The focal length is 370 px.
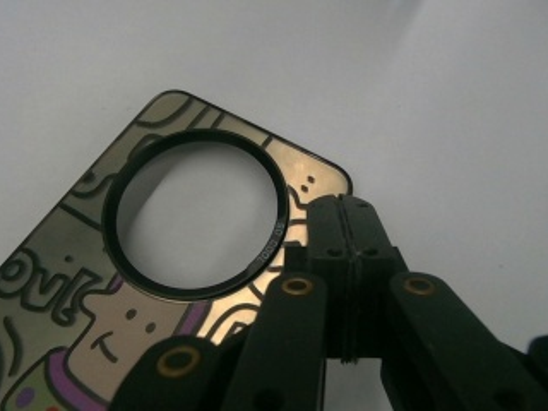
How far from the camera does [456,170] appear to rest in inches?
4.98

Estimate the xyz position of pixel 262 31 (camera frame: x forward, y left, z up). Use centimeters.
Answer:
(15.7, 0.4, 7.3)

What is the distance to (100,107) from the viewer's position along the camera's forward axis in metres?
0.147

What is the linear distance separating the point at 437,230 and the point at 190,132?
8.9 centimetres

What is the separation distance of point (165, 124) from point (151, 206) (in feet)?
0.094

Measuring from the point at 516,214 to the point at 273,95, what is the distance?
9.7cm

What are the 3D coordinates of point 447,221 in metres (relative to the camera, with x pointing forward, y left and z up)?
(0.119, -0.058, -0.005)

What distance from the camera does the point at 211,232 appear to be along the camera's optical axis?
0.407 ft

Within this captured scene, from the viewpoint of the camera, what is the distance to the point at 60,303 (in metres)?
0.110

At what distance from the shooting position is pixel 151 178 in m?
0.134

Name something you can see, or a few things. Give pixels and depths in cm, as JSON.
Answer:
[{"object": "patterned plate", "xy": [55, 300], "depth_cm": 11.0}]

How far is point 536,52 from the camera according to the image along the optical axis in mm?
144

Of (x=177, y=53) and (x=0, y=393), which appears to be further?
(x=177, y=53)

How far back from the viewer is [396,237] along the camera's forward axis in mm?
119

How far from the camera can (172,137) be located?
0.424 ft

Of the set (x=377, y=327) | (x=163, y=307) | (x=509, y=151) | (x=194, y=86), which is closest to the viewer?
(x=377, y=327)

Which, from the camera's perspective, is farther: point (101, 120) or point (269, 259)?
point (101, 120)

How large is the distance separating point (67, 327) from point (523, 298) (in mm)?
134
